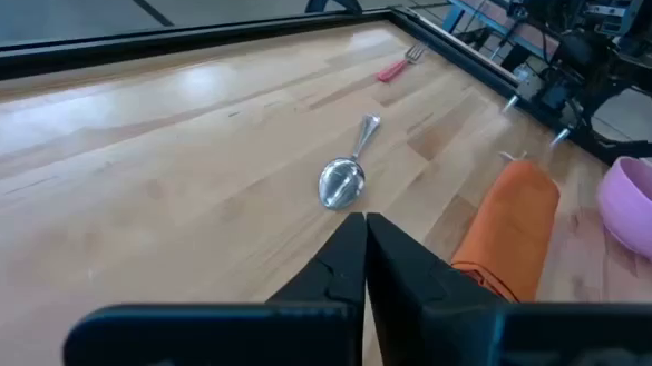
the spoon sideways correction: left 0.3 inches
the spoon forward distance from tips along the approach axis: 8.1 inches
